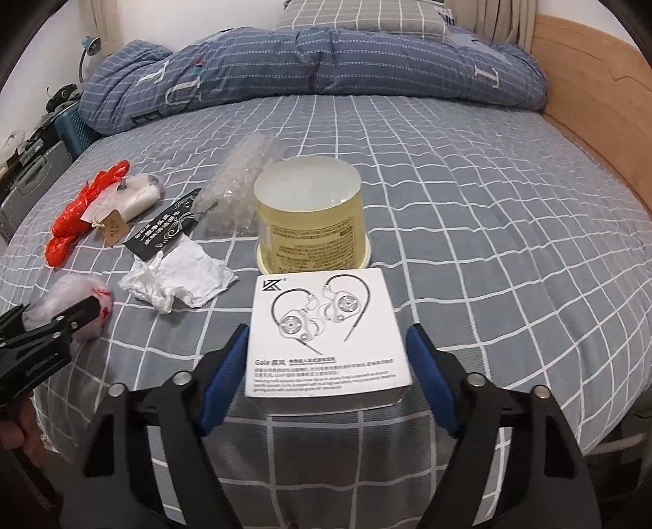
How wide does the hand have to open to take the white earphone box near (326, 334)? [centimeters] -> About 6.9 centimeters
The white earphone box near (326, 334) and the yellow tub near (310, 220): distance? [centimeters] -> About 5.8 centimeters
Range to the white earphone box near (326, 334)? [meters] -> About 0.110 meters
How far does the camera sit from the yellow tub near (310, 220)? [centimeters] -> About 12.8 centimeters
